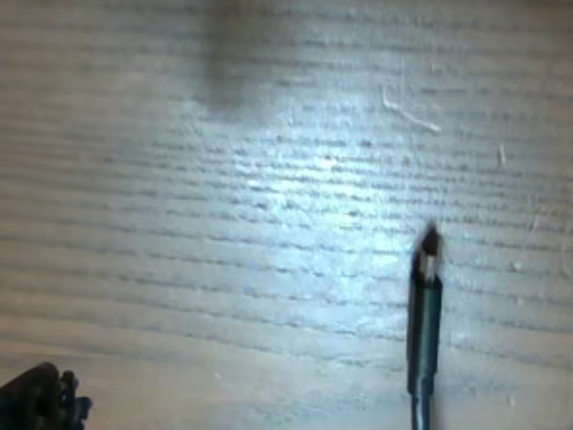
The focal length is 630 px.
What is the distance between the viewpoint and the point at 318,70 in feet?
0.429

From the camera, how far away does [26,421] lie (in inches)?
3.70

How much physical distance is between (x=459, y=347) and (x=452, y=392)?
16 mm

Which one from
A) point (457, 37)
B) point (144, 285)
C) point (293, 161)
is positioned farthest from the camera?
point (144, 285)

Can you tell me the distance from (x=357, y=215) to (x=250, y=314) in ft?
0.138

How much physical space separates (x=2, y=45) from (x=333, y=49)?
7.2 centimetres

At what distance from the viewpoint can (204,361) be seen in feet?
0.591

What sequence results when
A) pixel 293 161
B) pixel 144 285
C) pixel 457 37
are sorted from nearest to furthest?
pixel 457 37
pixel 293 161
pixel 144 285

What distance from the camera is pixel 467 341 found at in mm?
163

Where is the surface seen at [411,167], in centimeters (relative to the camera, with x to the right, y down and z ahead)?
(2.8, -1.1, 13.9)

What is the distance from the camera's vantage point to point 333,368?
175 mm

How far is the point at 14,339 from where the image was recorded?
187mm

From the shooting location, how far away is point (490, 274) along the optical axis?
5.93 inches

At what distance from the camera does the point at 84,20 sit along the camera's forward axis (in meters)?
0.133

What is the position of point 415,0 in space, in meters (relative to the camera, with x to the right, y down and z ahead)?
(0.026, -0.042, 0.120)

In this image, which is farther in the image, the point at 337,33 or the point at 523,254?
the point at 523,254

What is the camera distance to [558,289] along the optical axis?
0.491 ft

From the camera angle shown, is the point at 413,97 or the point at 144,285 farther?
the point at 144,285

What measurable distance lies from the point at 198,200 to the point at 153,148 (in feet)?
0.053

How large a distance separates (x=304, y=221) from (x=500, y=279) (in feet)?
0.164

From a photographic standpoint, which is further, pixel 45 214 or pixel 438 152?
pixel 45 214

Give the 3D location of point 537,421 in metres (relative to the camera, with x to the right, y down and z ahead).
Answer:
(0.071, 0.058, 0.174)

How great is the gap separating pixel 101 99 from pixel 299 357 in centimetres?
8.5
